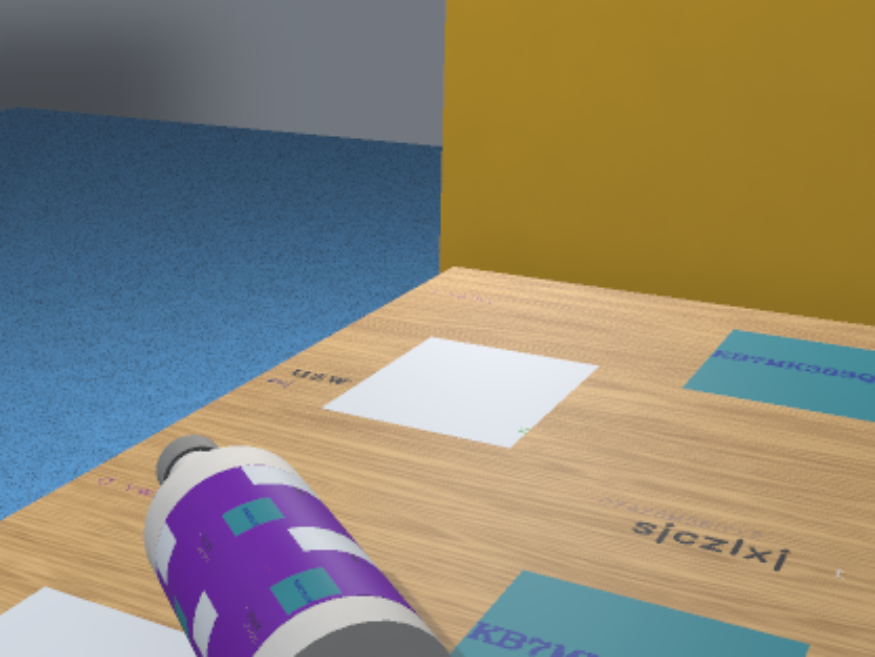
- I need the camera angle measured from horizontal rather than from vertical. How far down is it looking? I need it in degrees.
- ~18°
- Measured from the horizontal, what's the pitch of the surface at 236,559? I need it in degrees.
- ~34°
